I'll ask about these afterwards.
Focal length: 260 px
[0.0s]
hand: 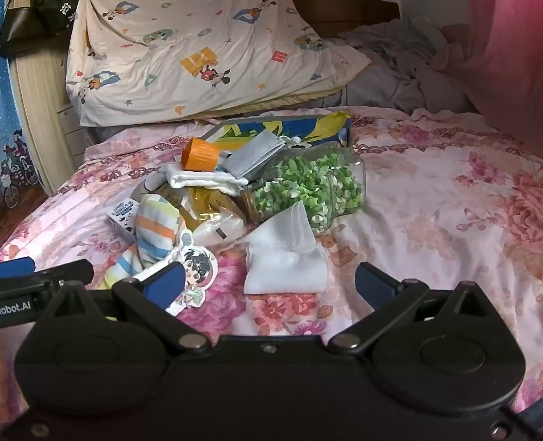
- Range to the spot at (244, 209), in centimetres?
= 34.4
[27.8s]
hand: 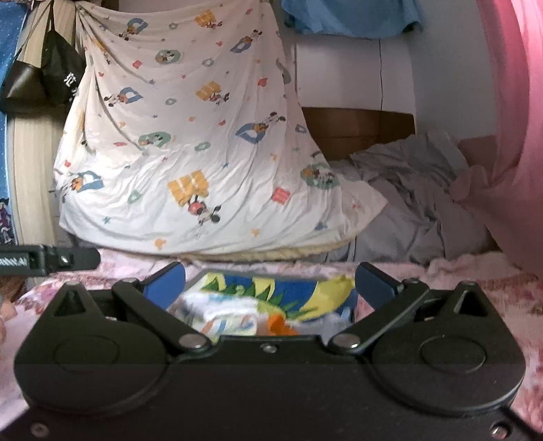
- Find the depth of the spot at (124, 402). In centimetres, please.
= 3.5
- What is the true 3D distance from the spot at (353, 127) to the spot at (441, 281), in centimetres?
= 98.8
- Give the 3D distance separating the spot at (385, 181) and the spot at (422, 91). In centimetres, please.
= 85.7
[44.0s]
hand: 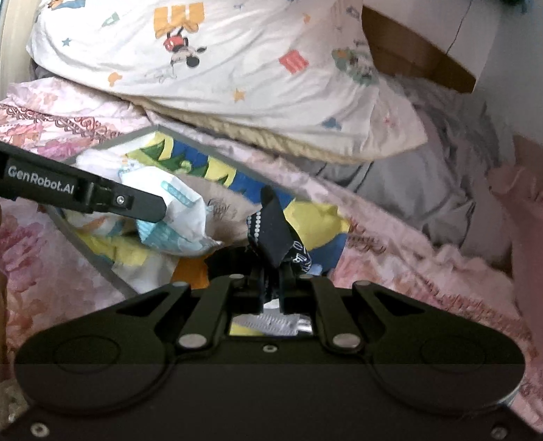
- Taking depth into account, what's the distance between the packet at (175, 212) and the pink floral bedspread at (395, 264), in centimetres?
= 33.6
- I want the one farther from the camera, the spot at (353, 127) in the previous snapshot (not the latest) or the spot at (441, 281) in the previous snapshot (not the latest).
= spot at (353, 127) in the previous snapshot (not the latest)
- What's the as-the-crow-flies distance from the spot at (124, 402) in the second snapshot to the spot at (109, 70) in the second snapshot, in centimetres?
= 133.9
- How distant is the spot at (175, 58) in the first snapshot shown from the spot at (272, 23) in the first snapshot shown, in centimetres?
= 35.4
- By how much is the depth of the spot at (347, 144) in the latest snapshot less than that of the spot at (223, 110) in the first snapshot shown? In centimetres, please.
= 31.9
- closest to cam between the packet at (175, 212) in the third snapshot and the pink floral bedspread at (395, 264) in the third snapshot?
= packet
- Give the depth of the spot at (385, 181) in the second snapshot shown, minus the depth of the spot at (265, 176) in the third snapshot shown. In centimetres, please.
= 39.1
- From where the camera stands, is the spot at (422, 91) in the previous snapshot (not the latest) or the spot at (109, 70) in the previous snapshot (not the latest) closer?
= spot at (109, 70) in the previous snapshot (not the latest)
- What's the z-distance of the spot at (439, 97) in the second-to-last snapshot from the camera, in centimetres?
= 102.4
